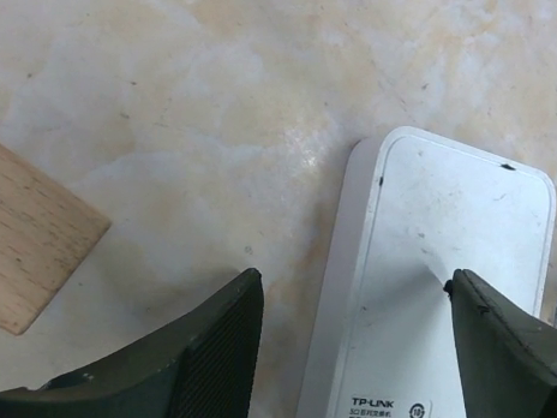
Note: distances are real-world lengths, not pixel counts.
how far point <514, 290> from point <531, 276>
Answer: about 0.8 centimetres
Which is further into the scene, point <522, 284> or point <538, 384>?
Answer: point <522, 284>
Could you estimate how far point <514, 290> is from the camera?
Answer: about 15.7 centimetres
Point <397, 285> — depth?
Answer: about 14.5 centimetres
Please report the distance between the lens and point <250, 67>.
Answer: about 15.9 centimetres
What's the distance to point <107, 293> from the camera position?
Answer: about 14.7 centimetres
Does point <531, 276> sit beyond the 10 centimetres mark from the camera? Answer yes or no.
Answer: yes
